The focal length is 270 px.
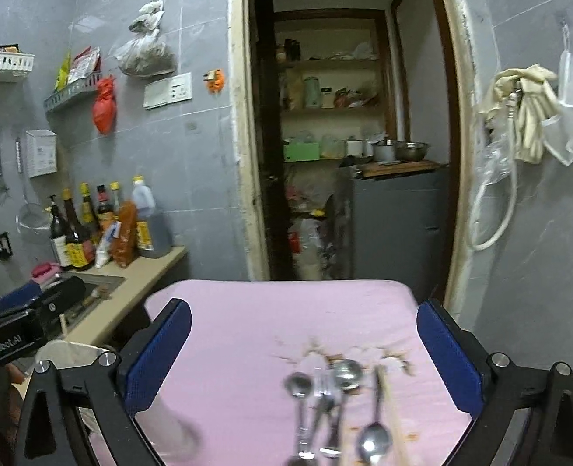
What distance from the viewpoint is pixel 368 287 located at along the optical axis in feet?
1.738

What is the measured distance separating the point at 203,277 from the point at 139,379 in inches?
34.21

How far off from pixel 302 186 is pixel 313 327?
169.7 cm

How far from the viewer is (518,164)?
51.5cm

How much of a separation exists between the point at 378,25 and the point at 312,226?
1.623 meters

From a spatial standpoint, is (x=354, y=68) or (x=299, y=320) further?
(x=354, y=68)

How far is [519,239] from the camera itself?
590 millimetres

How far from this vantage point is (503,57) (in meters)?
0.498

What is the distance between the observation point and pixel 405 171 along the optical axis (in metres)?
1.093

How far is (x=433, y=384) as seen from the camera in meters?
0.287

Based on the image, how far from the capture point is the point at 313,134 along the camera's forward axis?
6.518 feet

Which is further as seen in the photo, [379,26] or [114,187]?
[379,26]

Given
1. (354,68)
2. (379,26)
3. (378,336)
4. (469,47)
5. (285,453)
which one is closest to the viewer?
(285,453)

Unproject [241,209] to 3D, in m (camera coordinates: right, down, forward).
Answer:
(-0.136, -0.070, 0.806)

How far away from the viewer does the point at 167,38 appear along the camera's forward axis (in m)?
0.629

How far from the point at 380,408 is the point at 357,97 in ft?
6.671

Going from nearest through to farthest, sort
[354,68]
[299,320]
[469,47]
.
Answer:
[299,320] → [469,47] → [354,68]

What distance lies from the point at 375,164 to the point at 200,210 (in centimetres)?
86.8

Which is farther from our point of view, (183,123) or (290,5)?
(290,5)

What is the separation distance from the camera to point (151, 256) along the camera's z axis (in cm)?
77.1

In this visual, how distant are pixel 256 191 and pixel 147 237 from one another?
1.205ft

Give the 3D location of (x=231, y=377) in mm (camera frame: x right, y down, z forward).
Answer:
(-84, 215, 354)

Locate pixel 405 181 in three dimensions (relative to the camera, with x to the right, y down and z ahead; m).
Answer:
(0.521, -0.224, 1.083)
